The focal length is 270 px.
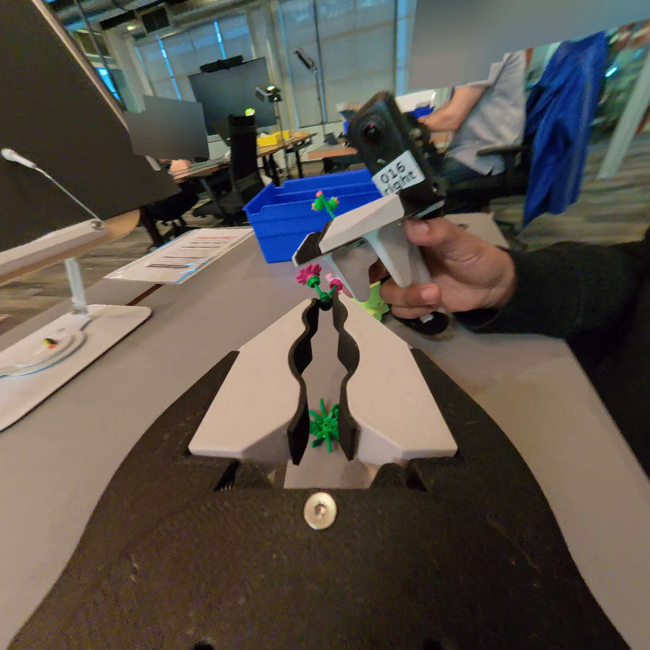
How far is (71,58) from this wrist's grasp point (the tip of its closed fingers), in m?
0.465

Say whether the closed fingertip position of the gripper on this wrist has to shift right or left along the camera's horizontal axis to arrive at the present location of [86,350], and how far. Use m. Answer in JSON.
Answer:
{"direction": "left", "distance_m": 0.310}

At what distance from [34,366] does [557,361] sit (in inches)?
22.64

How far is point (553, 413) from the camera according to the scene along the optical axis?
0.211 metres

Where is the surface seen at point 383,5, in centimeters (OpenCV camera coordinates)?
(102.0, -554.7, 473.5)

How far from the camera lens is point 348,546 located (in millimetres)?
46

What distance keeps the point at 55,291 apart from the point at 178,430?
3.360 metres

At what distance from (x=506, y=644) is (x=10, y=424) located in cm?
41.3

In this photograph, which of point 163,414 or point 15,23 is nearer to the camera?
point 163,414

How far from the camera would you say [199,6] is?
181.18 inches

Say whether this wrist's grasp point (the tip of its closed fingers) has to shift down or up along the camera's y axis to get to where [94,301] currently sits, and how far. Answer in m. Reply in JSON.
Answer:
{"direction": "up", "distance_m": 0.027}

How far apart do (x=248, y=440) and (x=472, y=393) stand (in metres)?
0.225

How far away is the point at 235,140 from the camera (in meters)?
1.882

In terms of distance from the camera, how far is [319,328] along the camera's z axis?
333 millimetres

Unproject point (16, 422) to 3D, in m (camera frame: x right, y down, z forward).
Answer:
(-0.312, 0.099, 0.276)

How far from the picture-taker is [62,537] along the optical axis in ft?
0.610

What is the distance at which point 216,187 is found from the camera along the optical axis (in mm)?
2485

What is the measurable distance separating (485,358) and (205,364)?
29.4cm

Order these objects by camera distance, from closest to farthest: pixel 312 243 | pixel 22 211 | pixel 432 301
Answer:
pixel 312 243, pixel 432 301, pixel 22 211

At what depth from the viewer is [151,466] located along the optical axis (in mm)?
61

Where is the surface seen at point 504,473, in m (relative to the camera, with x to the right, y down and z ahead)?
(0.040, 0.033, 0.060)

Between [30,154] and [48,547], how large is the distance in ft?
1.191

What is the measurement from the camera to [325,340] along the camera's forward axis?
1.033 ft

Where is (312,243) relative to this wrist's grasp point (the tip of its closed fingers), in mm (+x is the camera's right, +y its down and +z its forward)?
(-8, -35, 14)

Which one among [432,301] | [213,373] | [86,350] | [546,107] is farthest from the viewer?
[546,107]

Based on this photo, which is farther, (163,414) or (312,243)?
(312,243)

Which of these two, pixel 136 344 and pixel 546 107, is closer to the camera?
pixel 136 344
